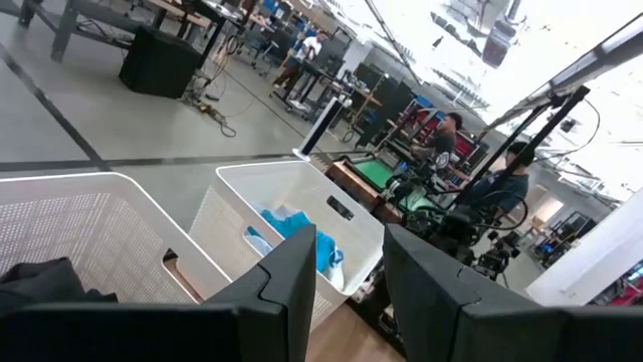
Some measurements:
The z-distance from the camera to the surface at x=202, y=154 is 292cm.
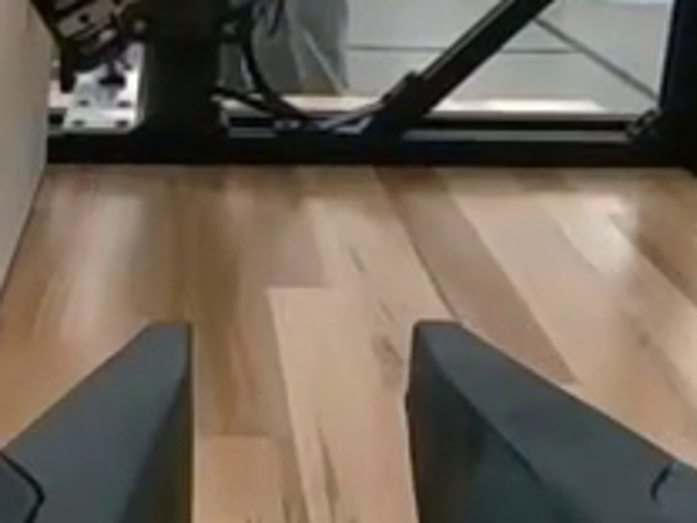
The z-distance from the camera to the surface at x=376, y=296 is 59cm.
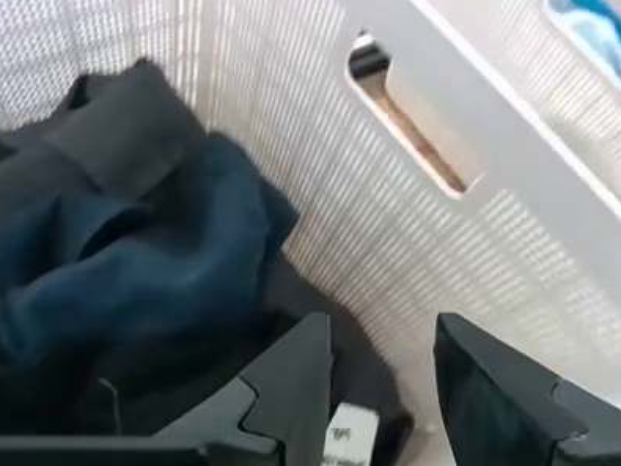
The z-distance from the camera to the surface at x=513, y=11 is 31cm.
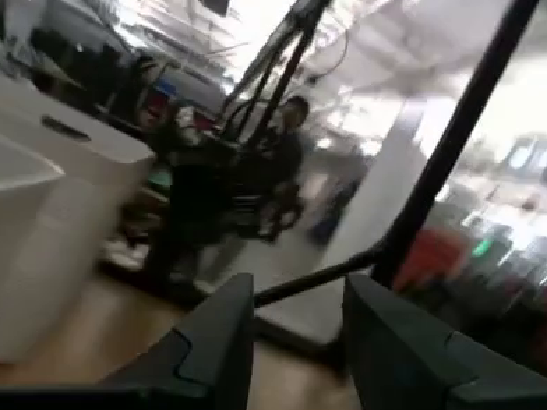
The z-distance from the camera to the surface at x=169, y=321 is 68cm.
